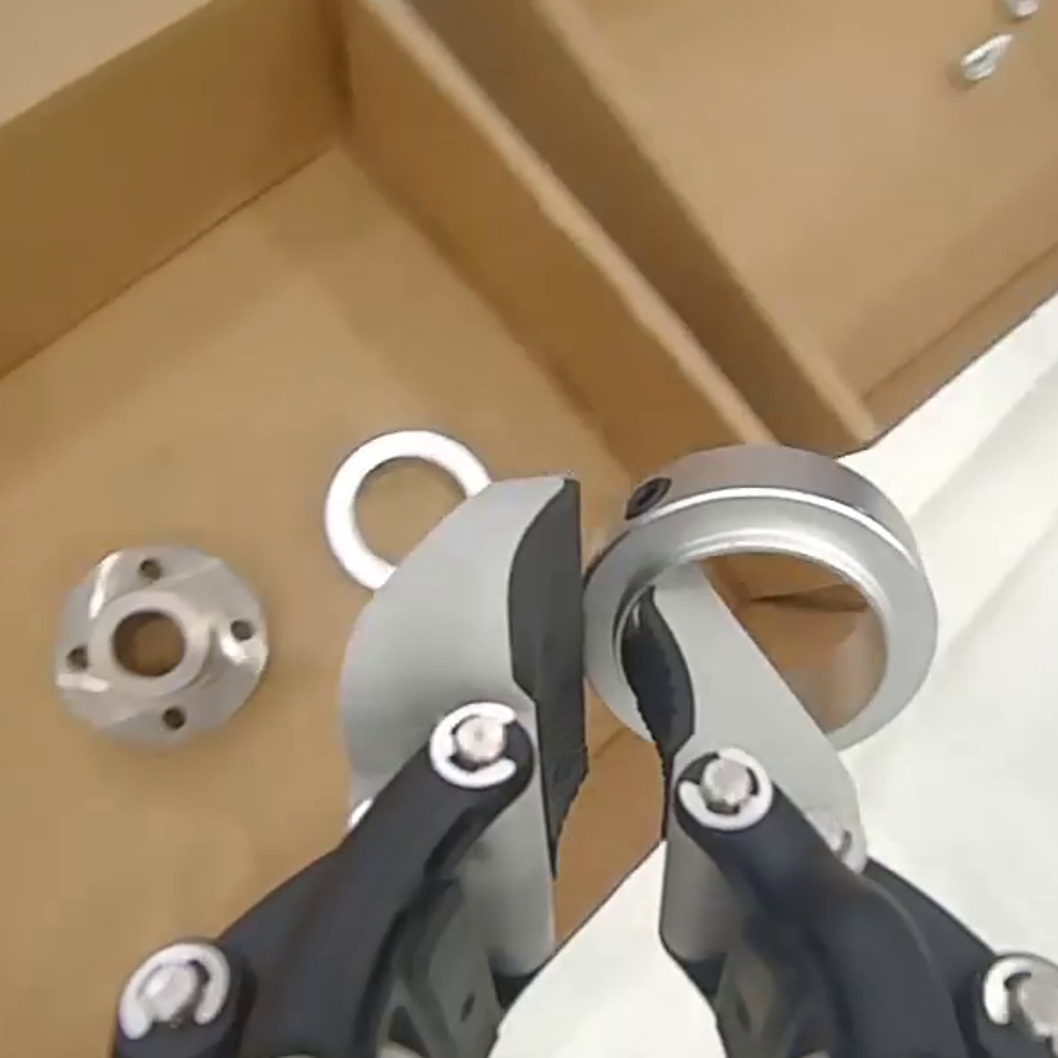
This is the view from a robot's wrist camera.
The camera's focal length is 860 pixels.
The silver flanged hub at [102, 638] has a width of 56 millimetres.
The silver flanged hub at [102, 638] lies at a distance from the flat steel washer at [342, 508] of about 71 millimetres.
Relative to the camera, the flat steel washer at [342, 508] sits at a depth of 248 millimetres.
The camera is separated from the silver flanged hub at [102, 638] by 219 millimetres.
